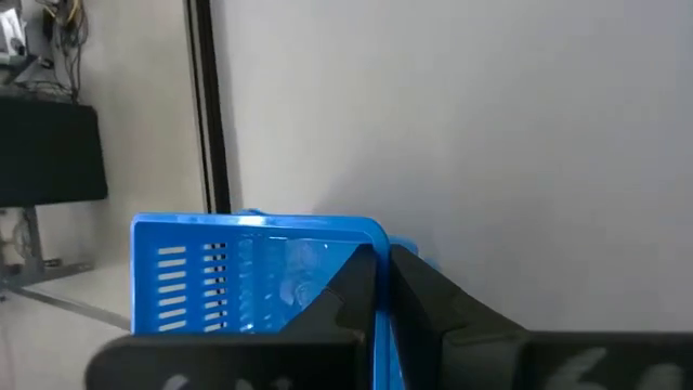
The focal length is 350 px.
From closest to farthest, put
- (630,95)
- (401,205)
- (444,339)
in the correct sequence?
(444,339), (630,95), (401,205)

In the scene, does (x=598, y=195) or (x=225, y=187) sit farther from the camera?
(x=225, y=187)

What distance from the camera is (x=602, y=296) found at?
0.741 ft

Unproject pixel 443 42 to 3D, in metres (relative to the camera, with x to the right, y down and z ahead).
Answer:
(0.070, -0.117, 0.262)

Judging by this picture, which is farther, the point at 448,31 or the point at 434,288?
the point at 448,31

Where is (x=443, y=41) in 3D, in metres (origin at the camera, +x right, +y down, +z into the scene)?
(0.070, -0.118, 0.262)

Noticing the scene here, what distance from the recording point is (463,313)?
6.4cm

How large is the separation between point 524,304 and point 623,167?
11.1cm

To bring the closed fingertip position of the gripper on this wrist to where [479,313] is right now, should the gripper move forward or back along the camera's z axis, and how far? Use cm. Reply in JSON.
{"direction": "back", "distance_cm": 4.5}

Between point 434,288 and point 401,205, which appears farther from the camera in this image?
point 401,205

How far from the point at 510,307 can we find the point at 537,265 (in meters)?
0.04

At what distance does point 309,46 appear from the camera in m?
0.32

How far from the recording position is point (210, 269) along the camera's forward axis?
0.23 m

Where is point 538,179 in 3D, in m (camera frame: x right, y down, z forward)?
(0.129, -0.013, 0.238)

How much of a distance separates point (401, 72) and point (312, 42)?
0.312 ft

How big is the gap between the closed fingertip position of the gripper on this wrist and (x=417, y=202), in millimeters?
180

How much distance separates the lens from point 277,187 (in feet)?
1.18

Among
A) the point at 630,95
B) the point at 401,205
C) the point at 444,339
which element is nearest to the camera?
the point at 444,339

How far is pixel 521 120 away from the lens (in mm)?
240

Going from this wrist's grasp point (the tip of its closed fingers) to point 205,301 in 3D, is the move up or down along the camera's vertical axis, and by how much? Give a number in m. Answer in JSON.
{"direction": "down", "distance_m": 0.048}

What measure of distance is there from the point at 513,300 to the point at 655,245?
3.60 inches

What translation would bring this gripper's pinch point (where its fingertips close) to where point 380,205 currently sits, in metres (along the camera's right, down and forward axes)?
(0.016, -0.013, 0.190)

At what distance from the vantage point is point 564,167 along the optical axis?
0.23 m

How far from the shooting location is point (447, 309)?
0.07 meters

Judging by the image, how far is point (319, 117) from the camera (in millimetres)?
324

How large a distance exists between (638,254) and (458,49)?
0.18 metres

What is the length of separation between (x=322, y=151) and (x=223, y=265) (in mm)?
141
